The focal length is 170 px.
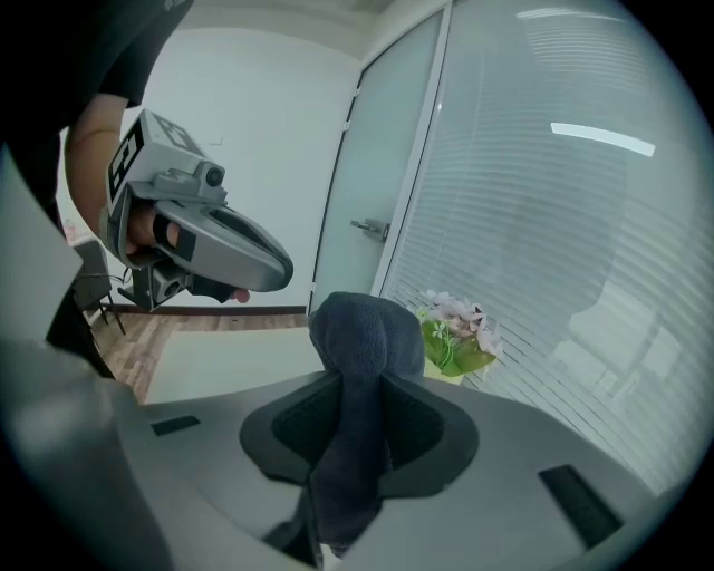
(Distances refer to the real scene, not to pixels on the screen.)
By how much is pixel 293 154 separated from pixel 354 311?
1.397 metres

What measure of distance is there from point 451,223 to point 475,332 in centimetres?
29.0

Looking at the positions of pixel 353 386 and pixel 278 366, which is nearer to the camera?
pixel 353 386

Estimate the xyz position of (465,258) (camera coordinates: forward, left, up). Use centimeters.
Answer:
(36.2, -26.3, 6.5)

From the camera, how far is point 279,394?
0.218 ft

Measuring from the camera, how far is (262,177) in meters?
1.007

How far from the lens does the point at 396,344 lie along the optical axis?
111 millimetres

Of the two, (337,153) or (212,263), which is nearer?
(212,263)

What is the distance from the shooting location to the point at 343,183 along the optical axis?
3.344ft

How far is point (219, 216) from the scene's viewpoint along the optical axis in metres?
0.116

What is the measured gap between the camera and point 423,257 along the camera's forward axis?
47.9cm

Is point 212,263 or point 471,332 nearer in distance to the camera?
point 212,263

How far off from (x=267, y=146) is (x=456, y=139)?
3.994 ft

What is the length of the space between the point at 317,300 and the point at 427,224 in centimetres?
120.3

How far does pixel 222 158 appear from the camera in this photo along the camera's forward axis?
826mm

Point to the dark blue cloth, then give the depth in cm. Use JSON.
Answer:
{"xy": [359, 323], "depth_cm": 10.8}

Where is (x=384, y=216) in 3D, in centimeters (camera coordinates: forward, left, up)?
(64.5, -11.2, 27.5)

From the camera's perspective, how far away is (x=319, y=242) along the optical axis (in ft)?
4.595
